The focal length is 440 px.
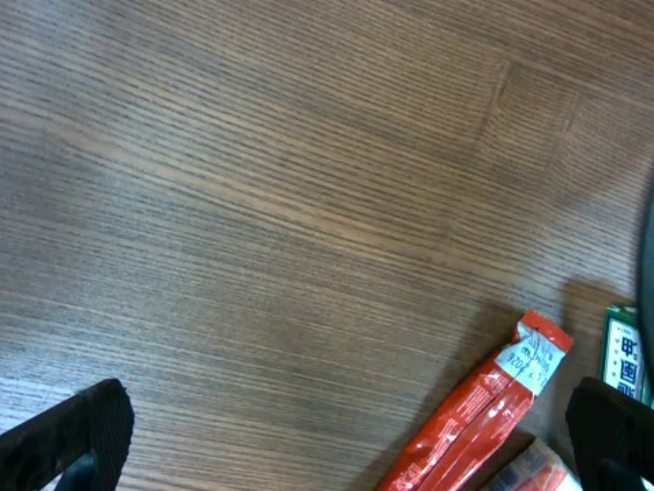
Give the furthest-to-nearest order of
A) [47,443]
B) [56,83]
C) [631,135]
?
[631,135] → [56,83] → [47,443]

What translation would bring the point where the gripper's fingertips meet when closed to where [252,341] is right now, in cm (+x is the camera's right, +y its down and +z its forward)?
(-3.7, 0.7, 9.7)

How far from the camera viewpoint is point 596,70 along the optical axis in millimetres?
192

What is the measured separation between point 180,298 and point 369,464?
0.379 ft

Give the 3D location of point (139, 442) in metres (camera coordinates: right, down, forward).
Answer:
(-0.080, 0.084, 0.193)

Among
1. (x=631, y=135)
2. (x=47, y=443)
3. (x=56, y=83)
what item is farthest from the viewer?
(x=631, y=135)

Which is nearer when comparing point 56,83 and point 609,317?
point 56,83

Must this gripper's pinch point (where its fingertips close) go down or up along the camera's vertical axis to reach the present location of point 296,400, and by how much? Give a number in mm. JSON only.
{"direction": "down", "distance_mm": 35}

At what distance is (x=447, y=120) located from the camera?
0.19 meters

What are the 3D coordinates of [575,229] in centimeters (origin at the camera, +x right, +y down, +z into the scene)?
(11.7, -0.7, 20.0)

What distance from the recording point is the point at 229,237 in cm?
18.6

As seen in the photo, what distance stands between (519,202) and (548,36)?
0.07 meters

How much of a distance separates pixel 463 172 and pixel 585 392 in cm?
12.2

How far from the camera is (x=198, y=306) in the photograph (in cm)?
18.8

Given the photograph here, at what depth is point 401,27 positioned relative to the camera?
0.596 ft

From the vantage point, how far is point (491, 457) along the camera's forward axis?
20.9 centimetres

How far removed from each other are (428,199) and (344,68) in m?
0.07

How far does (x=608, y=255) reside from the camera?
0.20m

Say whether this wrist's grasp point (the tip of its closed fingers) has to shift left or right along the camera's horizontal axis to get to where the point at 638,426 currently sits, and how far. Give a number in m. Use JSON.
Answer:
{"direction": "right", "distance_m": 0.047}

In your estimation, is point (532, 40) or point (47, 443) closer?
point (47, 443)

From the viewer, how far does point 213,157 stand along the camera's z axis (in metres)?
0.18

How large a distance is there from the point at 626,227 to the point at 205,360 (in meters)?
0.20

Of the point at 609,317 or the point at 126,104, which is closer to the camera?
the point at 126,104

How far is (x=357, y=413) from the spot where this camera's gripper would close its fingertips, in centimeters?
11.5

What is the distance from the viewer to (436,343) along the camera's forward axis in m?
0.20

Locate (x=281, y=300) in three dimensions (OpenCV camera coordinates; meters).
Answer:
(-0.019, 0.024, 0.191)

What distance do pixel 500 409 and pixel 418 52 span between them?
0.16 meters
